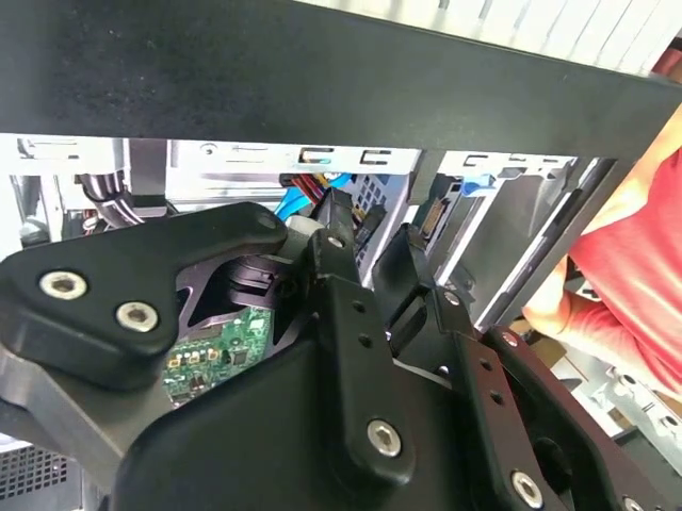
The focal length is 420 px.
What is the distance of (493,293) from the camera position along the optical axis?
10.25 inches

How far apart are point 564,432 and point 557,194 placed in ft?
0.520

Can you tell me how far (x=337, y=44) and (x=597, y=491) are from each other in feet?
0.377

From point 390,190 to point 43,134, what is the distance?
157 millimetres

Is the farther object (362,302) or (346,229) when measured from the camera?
(346,229)

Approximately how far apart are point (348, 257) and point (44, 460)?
264 millimetres

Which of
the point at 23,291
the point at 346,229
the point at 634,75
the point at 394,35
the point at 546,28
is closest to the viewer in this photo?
the point at 23,291

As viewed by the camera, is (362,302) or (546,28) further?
(546,28)

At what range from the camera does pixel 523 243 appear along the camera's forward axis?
0.252m

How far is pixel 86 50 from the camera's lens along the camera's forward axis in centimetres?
8.5

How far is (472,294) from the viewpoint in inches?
12.02

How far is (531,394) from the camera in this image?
10.5 cm

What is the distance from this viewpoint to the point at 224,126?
0.357ft

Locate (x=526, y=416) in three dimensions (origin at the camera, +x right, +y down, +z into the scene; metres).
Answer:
(0.046, 0.041, 0.104)

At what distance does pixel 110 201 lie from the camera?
14.9cm

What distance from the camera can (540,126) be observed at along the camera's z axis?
0.161m

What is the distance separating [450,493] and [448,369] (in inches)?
1.31

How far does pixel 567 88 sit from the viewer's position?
0.153 m

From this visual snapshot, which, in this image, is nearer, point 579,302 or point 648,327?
point 648,327

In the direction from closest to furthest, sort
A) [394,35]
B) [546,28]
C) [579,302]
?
1. [394,35]
2. [546,28]
3. [579,302]

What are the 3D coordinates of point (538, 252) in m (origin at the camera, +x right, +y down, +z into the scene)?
(0.113, 0.000, 0.239)

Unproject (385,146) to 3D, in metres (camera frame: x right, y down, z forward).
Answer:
(0.015, -0.034, 0.137)

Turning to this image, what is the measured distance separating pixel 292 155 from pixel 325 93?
23 mm
